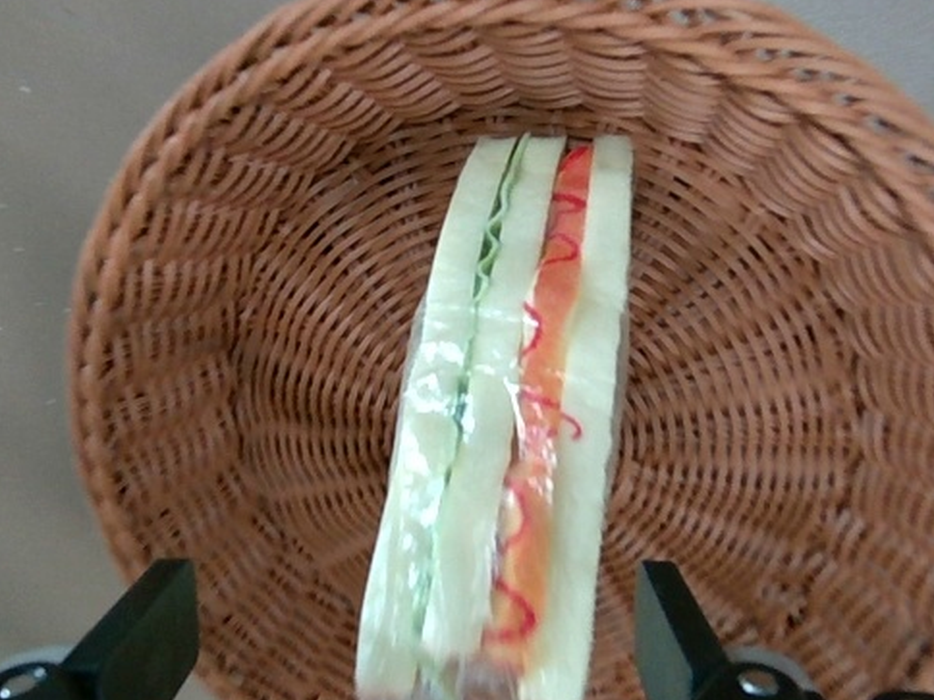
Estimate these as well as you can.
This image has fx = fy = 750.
1. How much should the hand move up or down, in its own frame, to line up with the basket at pixel column 203, row 342 (m)?
up: 0.031 m
2. Right or left: which way to slide the gripper toward the basket at pixel column 203, row 342?
left
3. How far past the fingertips, in the pointing direction, is the basket at pixel column 203, row 342 (m)?
0.109 m
